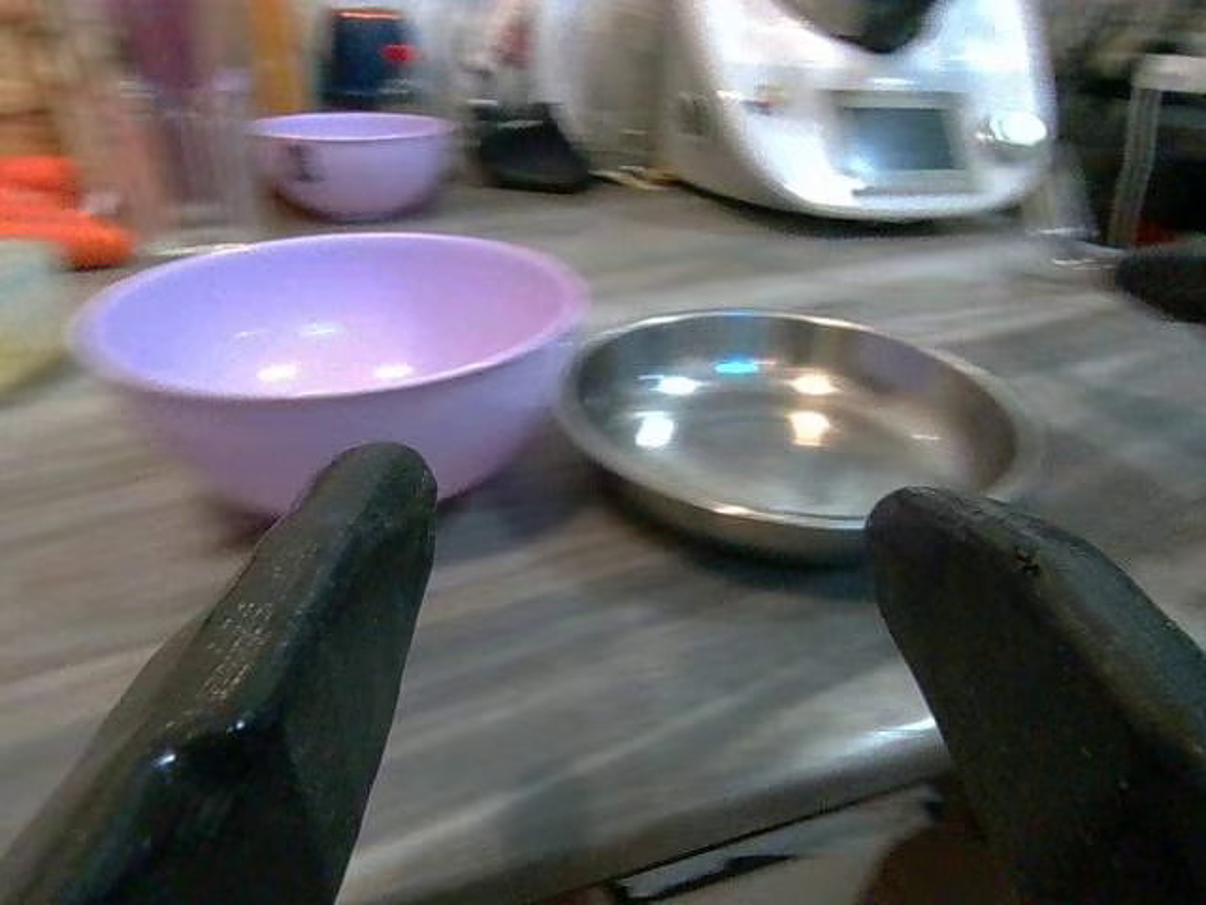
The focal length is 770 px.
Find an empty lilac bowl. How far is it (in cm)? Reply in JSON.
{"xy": [323, 361], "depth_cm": 27.3}
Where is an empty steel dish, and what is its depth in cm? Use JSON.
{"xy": [792, 425], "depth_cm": 28.8}
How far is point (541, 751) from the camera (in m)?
0.165
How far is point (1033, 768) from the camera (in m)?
0.071
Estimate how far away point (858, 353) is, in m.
0.300
